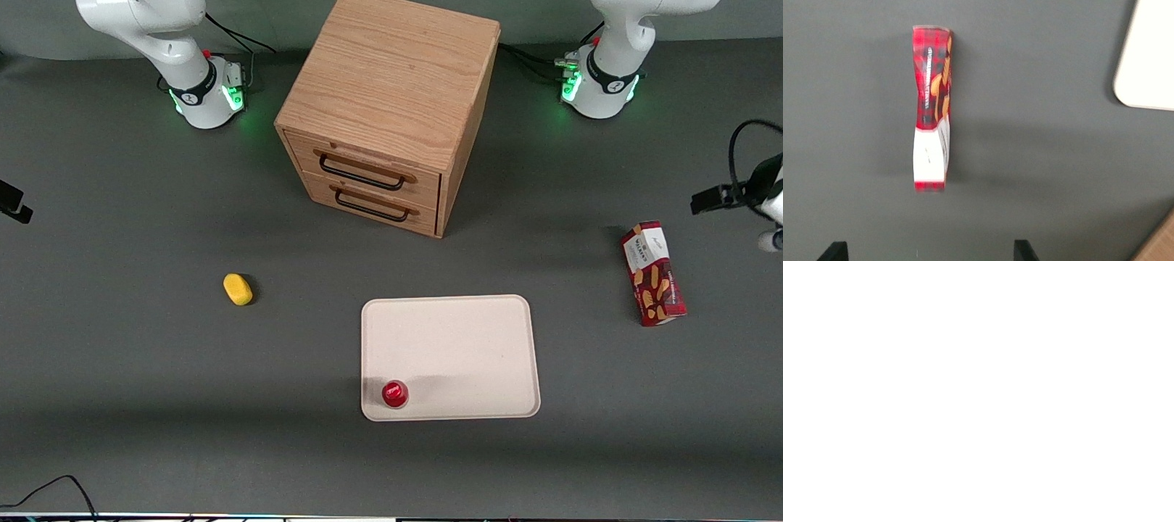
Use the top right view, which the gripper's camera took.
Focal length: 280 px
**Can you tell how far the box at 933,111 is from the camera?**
36.3 cm

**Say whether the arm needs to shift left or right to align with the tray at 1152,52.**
right

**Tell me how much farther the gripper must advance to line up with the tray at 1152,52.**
28.2 cm

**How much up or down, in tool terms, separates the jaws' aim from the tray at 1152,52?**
15.4 cm up

